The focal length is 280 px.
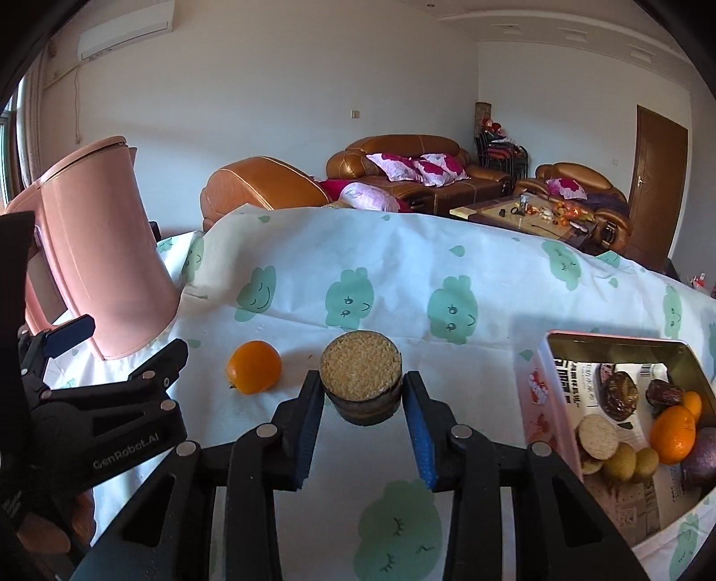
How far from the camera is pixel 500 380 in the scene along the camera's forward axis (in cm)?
17.8

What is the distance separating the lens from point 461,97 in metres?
2.946

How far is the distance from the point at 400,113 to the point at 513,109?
2.044 metres

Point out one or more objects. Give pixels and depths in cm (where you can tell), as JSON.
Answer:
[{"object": "orange", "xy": [254, 367], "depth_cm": 17.0}, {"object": "jug", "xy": [99, 250]}, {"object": "open tin box", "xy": [544, 402], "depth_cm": 12.7}]

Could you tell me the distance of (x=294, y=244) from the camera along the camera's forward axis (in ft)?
0.886

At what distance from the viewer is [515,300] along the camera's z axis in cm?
21.5

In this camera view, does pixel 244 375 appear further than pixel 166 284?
No

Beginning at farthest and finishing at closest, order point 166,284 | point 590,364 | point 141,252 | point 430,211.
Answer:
point 430,211
point 166,284
point 141,252
point 590,364

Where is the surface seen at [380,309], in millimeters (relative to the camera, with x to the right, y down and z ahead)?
(17, 1, 240)

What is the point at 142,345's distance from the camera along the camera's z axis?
22.0 cm

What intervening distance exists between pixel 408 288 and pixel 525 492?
203 millimetres

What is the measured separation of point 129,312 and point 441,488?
0.972 feet

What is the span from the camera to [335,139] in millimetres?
2268

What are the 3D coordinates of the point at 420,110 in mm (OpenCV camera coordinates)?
(733, -2431, 2683)

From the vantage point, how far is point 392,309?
23.9cm

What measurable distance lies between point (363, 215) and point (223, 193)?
1.264 metres

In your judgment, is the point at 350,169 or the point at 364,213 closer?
the point at 364,213

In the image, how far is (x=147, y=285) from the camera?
0.222 m
